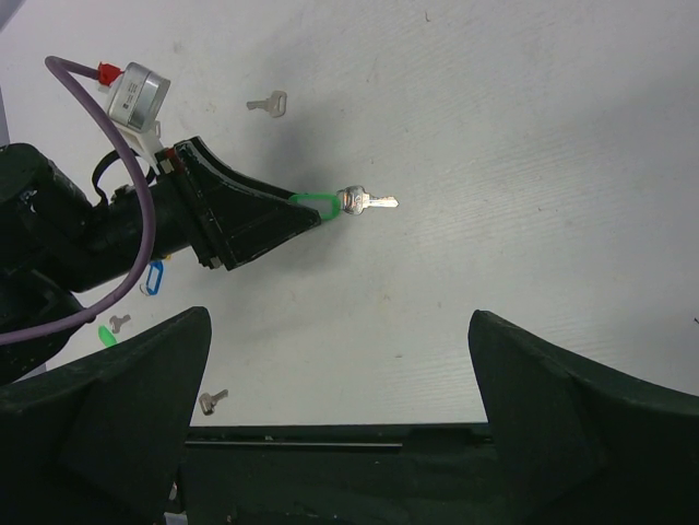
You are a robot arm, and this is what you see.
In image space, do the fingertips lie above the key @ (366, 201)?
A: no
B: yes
A
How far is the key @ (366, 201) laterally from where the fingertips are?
19 mm right
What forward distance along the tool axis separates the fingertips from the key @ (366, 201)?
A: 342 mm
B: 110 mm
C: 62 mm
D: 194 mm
D
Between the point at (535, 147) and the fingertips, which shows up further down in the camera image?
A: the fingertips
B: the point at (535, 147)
A
